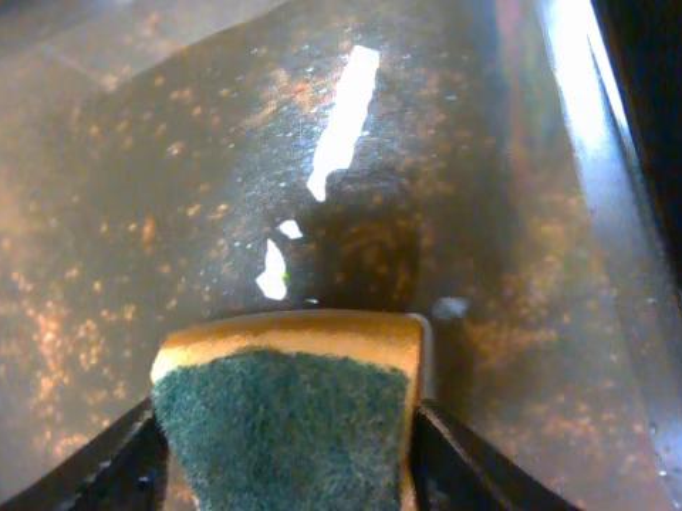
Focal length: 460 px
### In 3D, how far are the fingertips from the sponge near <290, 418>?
1.1 cm

